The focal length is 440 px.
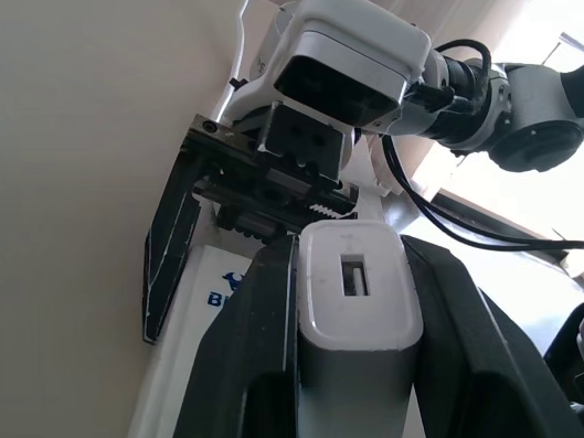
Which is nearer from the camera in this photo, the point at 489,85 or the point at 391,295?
the point at 391,295

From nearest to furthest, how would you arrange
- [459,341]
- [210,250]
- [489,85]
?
1. [459,341]
2. [210,250]
3. [489,85]

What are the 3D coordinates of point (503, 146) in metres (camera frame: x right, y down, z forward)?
(0.152, -0.052, 0.306)

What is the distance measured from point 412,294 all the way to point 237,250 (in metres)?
0.148

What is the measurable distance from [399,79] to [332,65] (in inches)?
0.91

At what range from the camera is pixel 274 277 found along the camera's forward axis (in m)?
0.078

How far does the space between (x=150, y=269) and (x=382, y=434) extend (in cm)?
10.9

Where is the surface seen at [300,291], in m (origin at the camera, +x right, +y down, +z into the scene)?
(0.002, 0.013, 0.079)

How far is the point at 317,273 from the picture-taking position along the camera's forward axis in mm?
82

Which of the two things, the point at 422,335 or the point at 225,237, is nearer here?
the point at 422,335

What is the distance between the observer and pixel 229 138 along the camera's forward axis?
0.571ft

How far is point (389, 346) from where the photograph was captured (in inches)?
2.73

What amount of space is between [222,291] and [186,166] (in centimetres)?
5.2

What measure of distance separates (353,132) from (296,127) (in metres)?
0.030

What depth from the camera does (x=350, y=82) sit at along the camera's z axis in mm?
144

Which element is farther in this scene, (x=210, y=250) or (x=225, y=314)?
(x=210, y=250)

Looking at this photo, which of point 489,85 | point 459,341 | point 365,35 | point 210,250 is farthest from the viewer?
point 489,85

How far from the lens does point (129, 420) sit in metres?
0.147

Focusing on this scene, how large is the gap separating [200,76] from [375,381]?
330 mm

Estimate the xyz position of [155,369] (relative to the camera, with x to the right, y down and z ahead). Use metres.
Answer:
(-0.047, 0.052, 0.152)

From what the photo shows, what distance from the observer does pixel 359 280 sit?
81 millimetres

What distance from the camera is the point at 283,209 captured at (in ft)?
0.641

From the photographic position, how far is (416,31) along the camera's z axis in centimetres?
14.2
